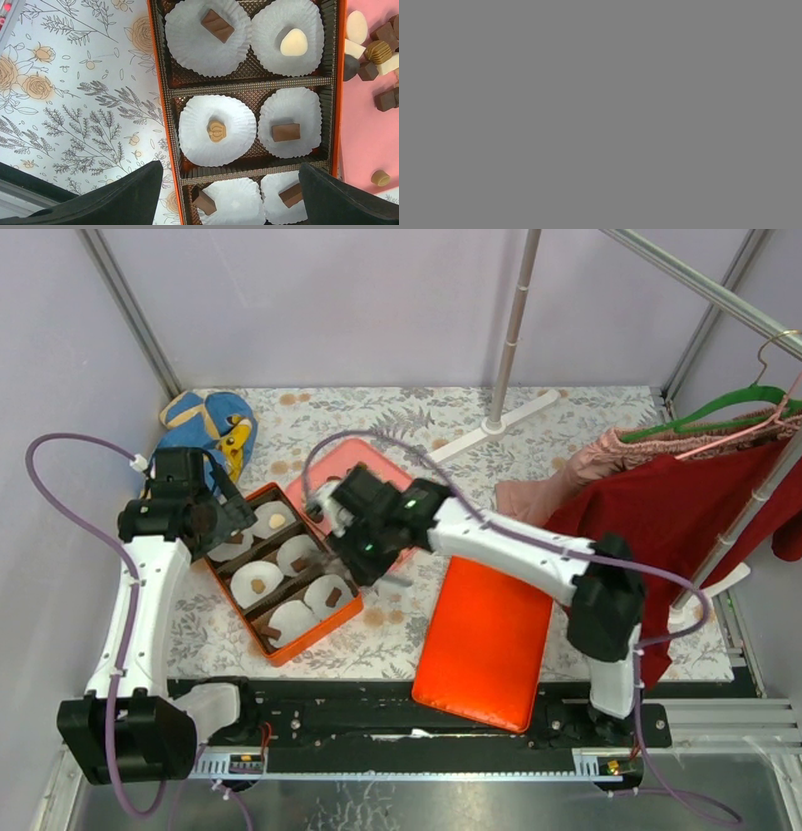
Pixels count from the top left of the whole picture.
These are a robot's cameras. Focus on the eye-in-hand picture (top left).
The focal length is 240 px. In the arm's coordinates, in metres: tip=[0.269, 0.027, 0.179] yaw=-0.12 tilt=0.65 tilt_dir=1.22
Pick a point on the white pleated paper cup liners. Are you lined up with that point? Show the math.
White pleated paper cup liners: pixel (240, 130)
Where the gripper would land, going straight down: (210, 120)
Error right in the picture: about 0.038 m
Error up in the picture: about -0.014 m
Picture right, in the arm's axes = (cos(yaw), sin(yaw)) = (cos(-0.12), sin(-0.12)) = (0.993, -0.120)
Picture up, in the arm's axes = (-sin(yaw), cos(yaw)) = (0.120, 0.993)
Move = error right * picture right + error up * picture up = 0.038 * (0.993, -0.120) + (-0.014) * (0.120, 0.993) = (0.036, -0.018) m
Goal = tip + move = (0.269, 0.027) + (0.036, -0.018) = (0.305, 0.009) m
Distance to move = sqrt(0.036^2 + (-0.018)^2) = 0.040 m
Lined up (within 0.02 m)? 0.040 >= 0.02, so no
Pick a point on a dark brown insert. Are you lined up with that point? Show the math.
Dark brown insert: pixel (248, 85)
Where the gripper would land, going straight down: (210, 120)
Error right in the picture: about 0.040 m
Error up in the picture: about 0.044 m
Picture right, in the arm's axes = (cos(yaw), sin(yaw)) = (cos(-0.12), sin(-0.12)) = (0.993, -0.120)
Picture up, in the arm's axes = (-sin(yaw), cos(yaw)) = (0.120, 0.993)
Move = error right * picture right + error up * picture up = 0.040 * (0.993, -0.120) + 0.044 * (0.120, 0.993) = (0.045, 0.039) m
Goal = tip + move = (0.269, 0.027) + (0.045, 0.039) = (0.314, 0.066) m
Distance to move = sqrt(0.045^2 + 0.039^2) = 0.060 m
Lined up (within 0.02 m)? 0.060 >= 0.02, so no
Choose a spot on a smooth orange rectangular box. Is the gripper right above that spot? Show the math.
Smooth orange rectangular box: pixel (340, 84)
Where the gripper would land, going straight down: (210, 120)
Error right in the picture: about 0.142 m
Error up in the picture: about 0.046 m
Picture right, in the arm's axes = (cos(yaw), sin(yaw)) = (cos(-0.12), sin(-0.12)) = (0.993, -0.120)
Picture up, in the arm's axes = (-sin(yaw), cos(yaw)) = (0.120, 0.993)
Move = error right * picture right + error up * picture up = 0.142 * (0.993, -0.120) + 0.046 * (0.120, 0.993) = (0.147, 0.029) m
Goal = tip + move = (0.269, 0.027) + (0.147, 0.029) = (0.416, 0.056) m
Distance to move = sqrt(0.147^2 + 0.029^2) = 0.150 m
Lined up (within 0.02 m)? 0.150 >= 0.02, so no
